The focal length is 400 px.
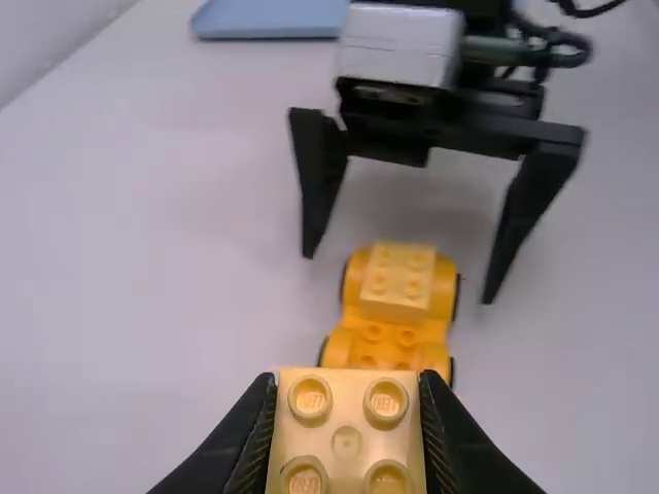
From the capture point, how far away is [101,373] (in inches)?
8.60

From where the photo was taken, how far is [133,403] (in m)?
0.206

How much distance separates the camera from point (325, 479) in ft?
0.267

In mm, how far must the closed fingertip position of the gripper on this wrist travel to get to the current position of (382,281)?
101

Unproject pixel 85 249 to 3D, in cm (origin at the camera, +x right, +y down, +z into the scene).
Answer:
(-17.7, -0.1, 27.9)

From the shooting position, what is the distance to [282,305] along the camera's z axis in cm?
23.7

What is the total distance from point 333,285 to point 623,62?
35.9cm

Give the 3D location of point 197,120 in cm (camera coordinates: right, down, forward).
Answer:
(-13.1, -12.1, 37.1)

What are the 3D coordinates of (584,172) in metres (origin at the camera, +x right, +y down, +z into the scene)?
(0.176, -0.056, 0.286)

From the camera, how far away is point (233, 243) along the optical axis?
271 mm

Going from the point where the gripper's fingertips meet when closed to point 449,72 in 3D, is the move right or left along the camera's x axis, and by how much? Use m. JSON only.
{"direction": "right", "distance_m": 0.039}

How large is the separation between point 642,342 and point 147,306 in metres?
0.276

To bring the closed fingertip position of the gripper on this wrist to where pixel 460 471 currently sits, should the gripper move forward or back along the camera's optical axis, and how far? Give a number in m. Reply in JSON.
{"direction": "back", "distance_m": 0.038}

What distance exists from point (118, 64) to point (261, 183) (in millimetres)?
300

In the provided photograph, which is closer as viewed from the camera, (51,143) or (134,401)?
(134,401)

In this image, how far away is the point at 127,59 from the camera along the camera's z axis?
0.471m

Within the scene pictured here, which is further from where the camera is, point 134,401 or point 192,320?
point 192,320

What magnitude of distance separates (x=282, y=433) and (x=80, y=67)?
1.779 feet

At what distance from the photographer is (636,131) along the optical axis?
0.309 metres

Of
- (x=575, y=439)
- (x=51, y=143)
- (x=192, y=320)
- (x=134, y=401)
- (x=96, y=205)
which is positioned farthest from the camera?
(x=51, y=143)

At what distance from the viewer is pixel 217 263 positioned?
0.856 ft

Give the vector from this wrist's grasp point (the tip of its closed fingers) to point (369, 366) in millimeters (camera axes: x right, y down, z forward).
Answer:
(14, 19, 90)

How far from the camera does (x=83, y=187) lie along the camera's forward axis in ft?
1.061

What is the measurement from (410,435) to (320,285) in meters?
0.162

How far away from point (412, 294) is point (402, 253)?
0.084 feet

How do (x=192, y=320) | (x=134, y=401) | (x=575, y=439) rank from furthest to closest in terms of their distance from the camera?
1. (x=192, y=320)
2. (x=134, y=401)
3. (x=575, y=439)

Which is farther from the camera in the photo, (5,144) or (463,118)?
(5,144)
